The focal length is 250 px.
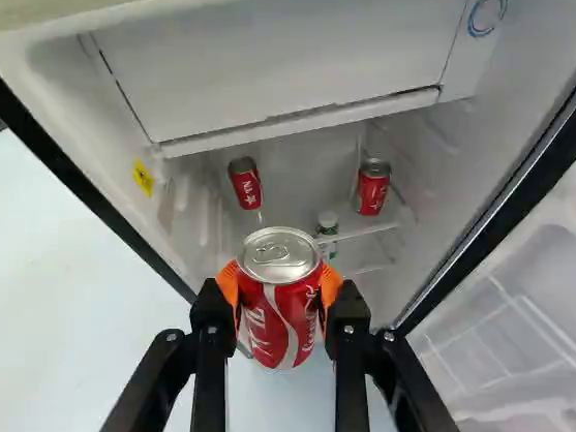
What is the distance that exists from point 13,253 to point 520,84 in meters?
1.725

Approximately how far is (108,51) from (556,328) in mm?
465

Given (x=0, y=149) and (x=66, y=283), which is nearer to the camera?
(x=66, y=283)

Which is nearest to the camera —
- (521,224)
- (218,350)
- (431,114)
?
(218,350)

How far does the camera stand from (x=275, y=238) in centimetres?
20.2

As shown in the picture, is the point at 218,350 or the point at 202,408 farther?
the point at 218,350

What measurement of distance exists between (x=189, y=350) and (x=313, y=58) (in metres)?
0.253

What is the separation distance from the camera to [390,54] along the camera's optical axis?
25.3cm

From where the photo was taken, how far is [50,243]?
108.7 centimetres

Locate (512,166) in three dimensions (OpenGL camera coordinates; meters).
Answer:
(0.256, 0.056, -0.286)

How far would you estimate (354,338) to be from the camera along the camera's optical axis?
0.394ft

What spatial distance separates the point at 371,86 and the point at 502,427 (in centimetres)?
51.4

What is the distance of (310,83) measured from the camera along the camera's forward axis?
256mm

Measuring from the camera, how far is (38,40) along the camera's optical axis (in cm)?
13.7

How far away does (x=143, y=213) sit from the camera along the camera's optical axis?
0.248 metres

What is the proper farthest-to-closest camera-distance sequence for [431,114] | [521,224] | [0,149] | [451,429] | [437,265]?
[0,149]
[437,265]
[431,114]
[521,224]
[451,429]

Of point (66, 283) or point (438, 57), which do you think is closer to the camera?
point (438, 57)

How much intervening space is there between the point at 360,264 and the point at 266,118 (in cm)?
48.7

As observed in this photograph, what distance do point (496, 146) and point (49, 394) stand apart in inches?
48.01

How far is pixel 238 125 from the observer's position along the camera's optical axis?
0.904 ft

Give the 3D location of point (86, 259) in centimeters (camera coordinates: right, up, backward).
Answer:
(-85.7, -18.7, -100.9)

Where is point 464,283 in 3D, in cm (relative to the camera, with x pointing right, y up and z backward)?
(24.2, -9.3, -33.7)

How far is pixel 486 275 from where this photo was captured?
300 mm
